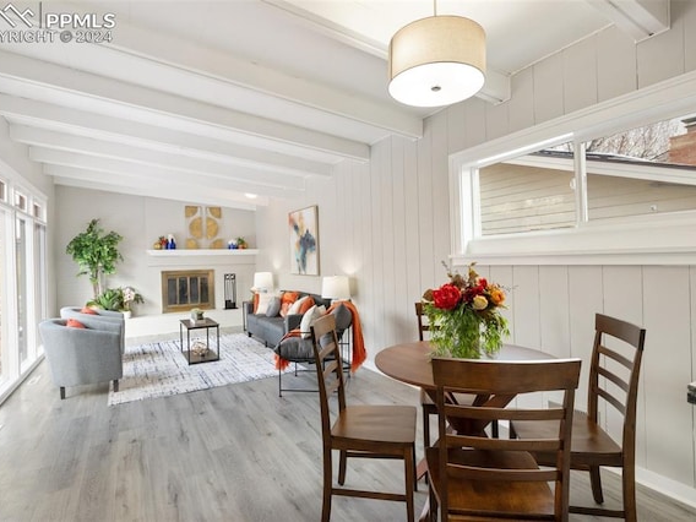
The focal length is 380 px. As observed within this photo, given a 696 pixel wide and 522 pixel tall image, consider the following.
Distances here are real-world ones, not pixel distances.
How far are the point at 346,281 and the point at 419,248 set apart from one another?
4.20 feet

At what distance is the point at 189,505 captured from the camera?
6.78ft

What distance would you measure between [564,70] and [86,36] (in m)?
2.98

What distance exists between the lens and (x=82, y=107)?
11.8ft

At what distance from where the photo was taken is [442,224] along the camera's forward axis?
3487 millimetres

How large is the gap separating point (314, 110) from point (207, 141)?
1.72m

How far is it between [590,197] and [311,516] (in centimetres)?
257

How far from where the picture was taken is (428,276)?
3655mm

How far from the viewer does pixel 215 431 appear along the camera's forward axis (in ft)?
9.69

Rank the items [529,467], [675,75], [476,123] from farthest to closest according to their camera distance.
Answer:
[476,123] → [675,75] → [529,467]

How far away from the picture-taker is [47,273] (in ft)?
20.4

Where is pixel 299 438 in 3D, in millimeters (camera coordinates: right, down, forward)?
(-359, 1323, 2816)

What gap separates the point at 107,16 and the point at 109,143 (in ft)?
9.98

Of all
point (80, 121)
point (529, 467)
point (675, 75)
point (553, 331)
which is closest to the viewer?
point (529, 467)

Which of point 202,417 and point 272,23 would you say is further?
point 202,417

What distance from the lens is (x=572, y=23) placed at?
88.1 inches

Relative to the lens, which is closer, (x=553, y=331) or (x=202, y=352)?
(x=553, y=331)

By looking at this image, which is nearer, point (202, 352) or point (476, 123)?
point (476, 123)

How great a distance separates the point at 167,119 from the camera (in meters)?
3.83

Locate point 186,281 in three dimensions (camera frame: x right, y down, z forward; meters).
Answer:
(-3.38, 0.42, 7.95)

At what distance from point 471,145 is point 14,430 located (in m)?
4.38

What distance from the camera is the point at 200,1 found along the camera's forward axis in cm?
208

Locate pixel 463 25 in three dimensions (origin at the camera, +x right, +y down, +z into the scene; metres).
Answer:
(0.45, -0.92, 1.46)
